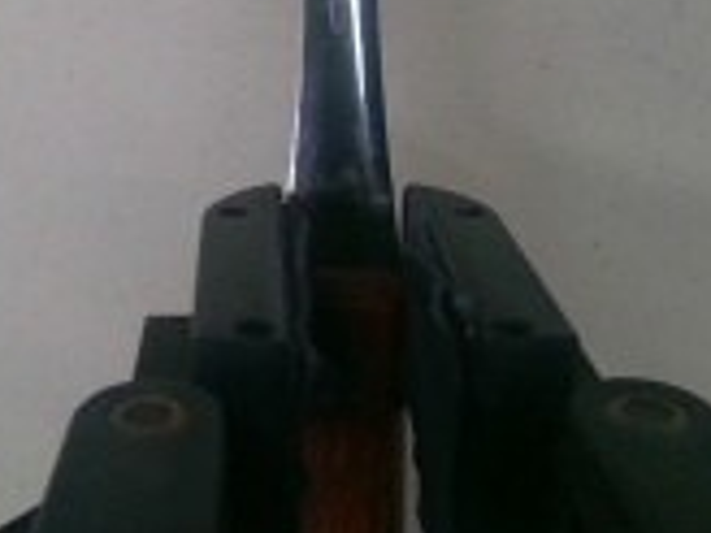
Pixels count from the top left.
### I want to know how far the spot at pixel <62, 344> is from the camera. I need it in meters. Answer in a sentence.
From where the picture was taken, the spot at pixel <62, 344> is about 0.146 m away.

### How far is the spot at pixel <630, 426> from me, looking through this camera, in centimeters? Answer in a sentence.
Along the camera's viewing axis, the spot at pixel <630, 426> is 7.2 cm out.

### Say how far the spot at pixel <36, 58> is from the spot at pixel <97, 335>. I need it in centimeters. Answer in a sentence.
As the crow flies, the spot at pixel <36, 58> to the spot at pixel <97, 335> is 4.4 cm.

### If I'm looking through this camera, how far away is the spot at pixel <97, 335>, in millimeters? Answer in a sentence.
The camera is separated from the spot at pixel <97, 335> by 144 mm.

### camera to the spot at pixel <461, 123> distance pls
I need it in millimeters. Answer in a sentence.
The z-distance from the camera to the spot at pixel <461, 123> is 129 mm.

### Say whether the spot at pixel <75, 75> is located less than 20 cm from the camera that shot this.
yes

